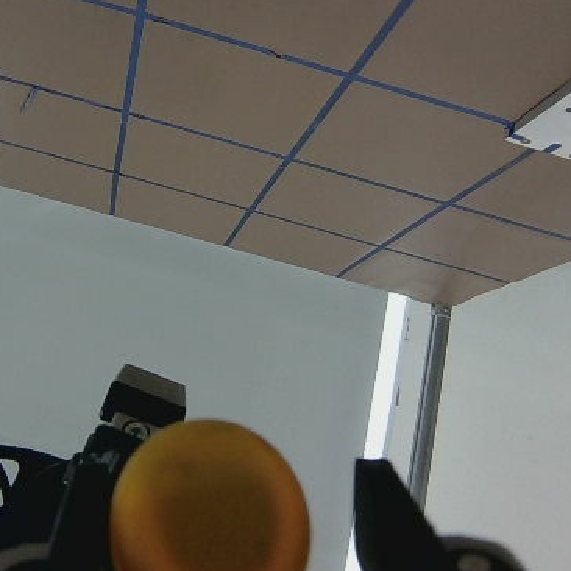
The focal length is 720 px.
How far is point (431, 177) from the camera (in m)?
0.982
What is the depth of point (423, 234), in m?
1.181
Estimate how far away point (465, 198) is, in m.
1.022
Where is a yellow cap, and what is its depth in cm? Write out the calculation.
Pixel: (209, 512)
Edge pixels: (111, 517), (308, 517)
Size in pixels = 308 - 111 = 197 px
Real size ≈ 3.6 cm
Distance from the camera = focal length * real size / size in pixels = 720 * 3.6 / 197 = 13.2 cm
